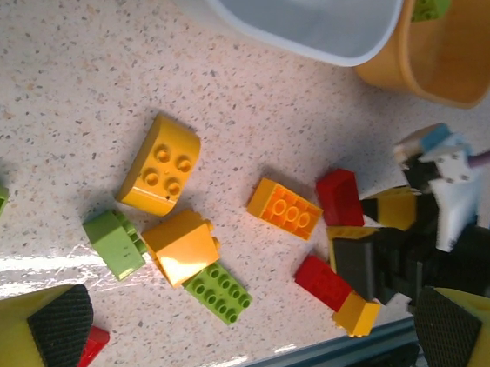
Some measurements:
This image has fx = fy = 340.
Query: In the camera's view, which way, left or right, should the yellow brick at x=165, y=160 be pushed to move it away from the gripper?
[1] right
[2] left
Result: 2
Query: Stitching this image onto the right end of a panorama, would the yellow brick at x=165, y=160 sit nearer the stitch line than the far edge?
[1] no
[2] yes
Result: 2
